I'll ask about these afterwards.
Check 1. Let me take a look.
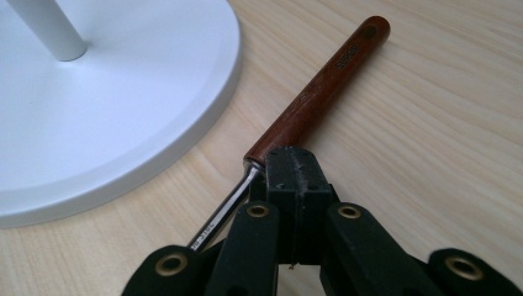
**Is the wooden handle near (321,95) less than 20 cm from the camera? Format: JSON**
{"estimate": true}

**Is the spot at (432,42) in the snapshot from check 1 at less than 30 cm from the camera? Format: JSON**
{"estimate": true}

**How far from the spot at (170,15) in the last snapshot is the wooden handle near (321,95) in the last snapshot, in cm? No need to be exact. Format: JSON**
{"estimate_cm": 12}

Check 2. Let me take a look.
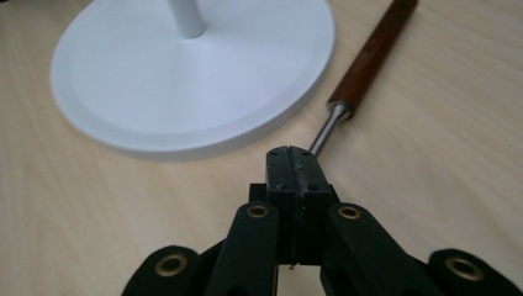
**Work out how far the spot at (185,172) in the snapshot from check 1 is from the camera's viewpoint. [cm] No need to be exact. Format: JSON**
{"estimate_cm": 13}

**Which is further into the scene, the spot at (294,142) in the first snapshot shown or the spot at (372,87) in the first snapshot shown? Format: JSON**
{"estimate": "spot at (372,87) in the first snapshot shown"}

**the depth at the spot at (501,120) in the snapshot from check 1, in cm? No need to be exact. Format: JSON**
{"estimate_cm": 13}

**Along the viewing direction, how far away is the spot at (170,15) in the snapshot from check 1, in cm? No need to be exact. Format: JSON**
{"estimate_cm": 18}

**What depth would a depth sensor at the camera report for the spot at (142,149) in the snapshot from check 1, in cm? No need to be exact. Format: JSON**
{"estimate_cm": 12}

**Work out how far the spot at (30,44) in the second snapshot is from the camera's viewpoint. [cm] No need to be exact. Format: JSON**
{"estimate_cm": 23}

